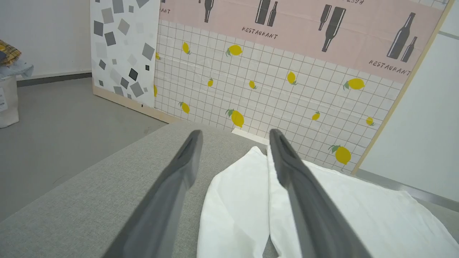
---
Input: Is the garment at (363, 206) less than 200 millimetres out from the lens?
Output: No.
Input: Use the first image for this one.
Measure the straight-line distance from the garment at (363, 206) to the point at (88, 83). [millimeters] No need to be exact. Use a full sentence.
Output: The point at (88, 83) lies at a distance from the garment at (363, 206) of about 2075 millimetres.
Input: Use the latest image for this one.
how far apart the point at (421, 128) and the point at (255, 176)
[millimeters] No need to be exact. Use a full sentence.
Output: A straight line from the point at (421, 128) to the point at (255, 176) would be 1167 millimetres long.
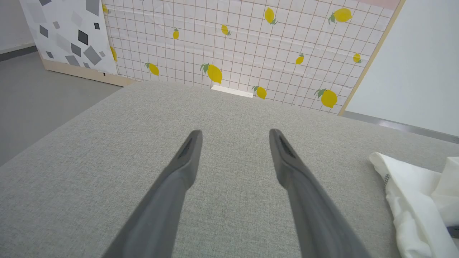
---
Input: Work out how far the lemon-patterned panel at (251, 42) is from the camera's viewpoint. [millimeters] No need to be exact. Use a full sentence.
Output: The estimated depth of the lemon-patterned panel at (251, 42) from the camera is 814 millimetres.
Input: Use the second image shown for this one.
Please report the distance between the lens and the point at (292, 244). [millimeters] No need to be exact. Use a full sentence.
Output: The point at (292, 244) appears at a camera distance of 168 millimetres.
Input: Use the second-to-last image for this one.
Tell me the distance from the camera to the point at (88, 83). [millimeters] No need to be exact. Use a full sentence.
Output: Relative to the camera, the point at (88, 83) sits at a depth of 1598 millimetres.
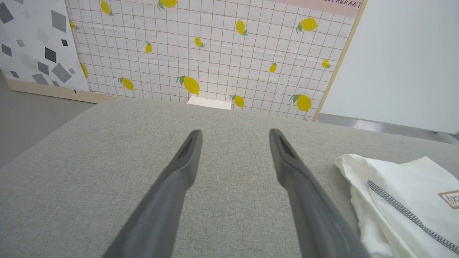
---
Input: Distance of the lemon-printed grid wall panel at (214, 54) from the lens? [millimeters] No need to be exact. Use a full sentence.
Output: The picture puts the lemon-printed grid wall panel at (214, 54) at a depth of 834 millimetres.
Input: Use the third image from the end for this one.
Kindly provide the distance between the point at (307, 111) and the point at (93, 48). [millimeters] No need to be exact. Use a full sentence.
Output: The direct distance between the point at (307, 111) and the point at (93, 48) works out to 1456 millimetres.
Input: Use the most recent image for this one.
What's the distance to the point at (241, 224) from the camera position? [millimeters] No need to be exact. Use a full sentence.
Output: From the lens, the point at (241, 224) is about 192 millimetres away.
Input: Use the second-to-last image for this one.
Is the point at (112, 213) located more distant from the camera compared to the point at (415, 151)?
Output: No.
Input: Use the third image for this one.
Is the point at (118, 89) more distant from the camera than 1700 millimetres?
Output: No.
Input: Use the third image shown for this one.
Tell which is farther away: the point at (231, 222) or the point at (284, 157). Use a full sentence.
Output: Comparing the point at (231, 222) with the point at (284, 157), the object at greater depth is the point at (231, 222).
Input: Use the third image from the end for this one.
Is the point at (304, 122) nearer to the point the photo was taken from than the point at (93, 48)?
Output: Yes.
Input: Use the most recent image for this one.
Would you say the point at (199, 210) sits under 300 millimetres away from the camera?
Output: Yes.
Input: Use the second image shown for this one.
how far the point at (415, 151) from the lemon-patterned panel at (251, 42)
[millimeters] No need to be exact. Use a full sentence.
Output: The point at (415, 151) and the lemon-patterned panel at (251, 42) sit about 701 millimetres from each other.
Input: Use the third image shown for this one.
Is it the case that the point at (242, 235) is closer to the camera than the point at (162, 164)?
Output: Yes.
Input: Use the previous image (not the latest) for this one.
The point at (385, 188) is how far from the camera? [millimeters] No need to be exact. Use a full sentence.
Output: The distance from the camera to the point at (385, 188) is 235 millimetres.
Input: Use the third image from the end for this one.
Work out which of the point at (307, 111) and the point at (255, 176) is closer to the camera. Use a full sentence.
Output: Of the point at (307, 111) and the point at (255, 176), the lower depth value goes to the point at (255, 176).
